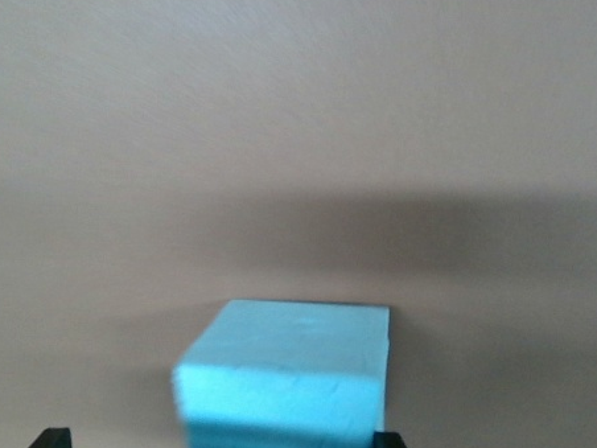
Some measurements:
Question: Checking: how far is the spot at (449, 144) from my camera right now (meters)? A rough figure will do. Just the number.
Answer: 0.19

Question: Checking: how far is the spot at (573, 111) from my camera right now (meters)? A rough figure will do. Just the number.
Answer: 0.19

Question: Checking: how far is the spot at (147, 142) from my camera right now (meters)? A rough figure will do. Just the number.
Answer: 0.20

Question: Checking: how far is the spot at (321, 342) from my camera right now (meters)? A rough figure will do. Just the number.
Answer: 0.17

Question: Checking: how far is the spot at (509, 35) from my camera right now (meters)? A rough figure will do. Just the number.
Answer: 0.18

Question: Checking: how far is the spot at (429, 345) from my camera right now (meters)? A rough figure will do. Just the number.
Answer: 0.21

